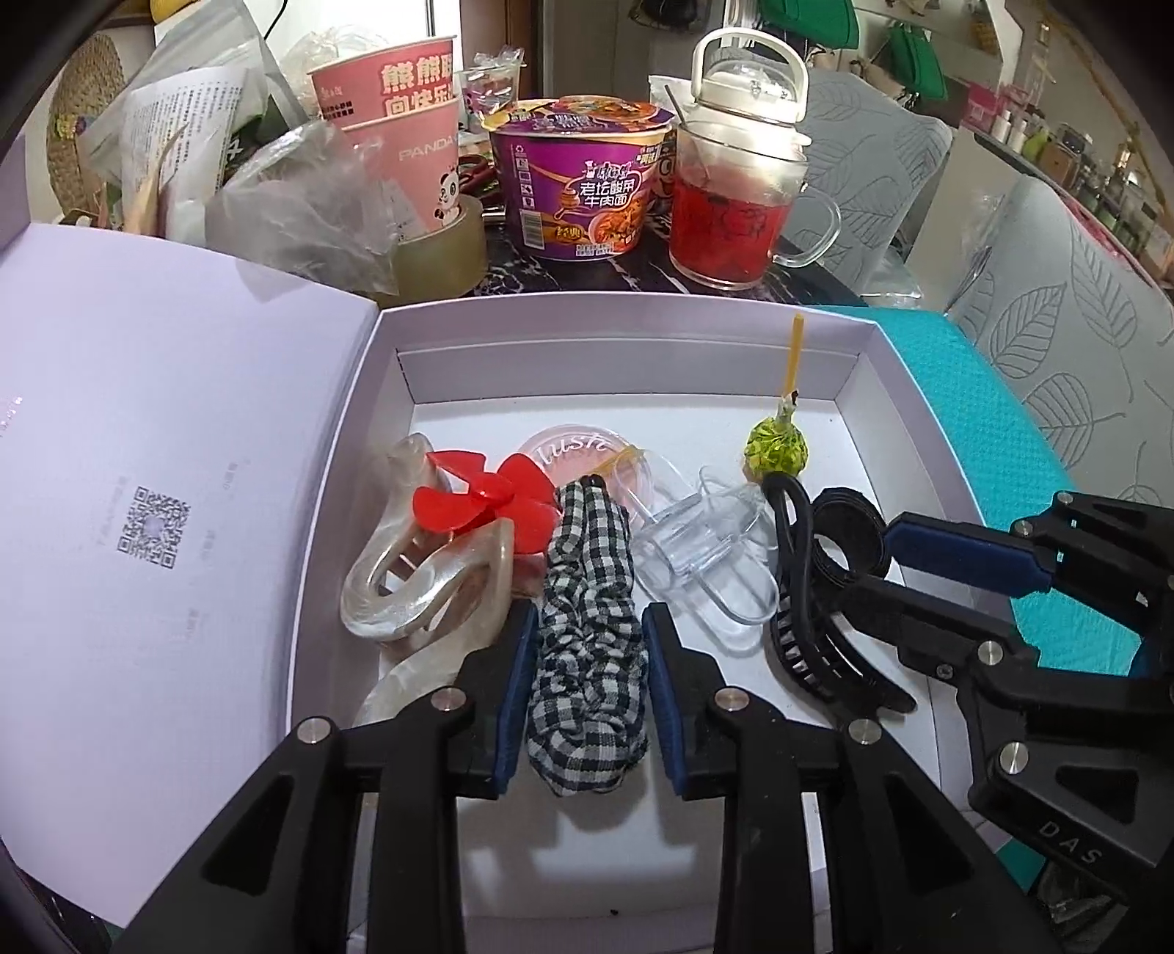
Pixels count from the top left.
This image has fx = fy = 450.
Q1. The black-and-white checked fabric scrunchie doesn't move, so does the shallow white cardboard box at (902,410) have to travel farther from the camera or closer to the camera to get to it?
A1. Closer.

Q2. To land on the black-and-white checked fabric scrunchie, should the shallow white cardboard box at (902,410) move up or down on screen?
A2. Down.

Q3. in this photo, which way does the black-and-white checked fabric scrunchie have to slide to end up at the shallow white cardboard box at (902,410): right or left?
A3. Right.

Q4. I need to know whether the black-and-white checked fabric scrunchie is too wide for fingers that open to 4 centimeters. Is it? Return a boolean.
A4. False

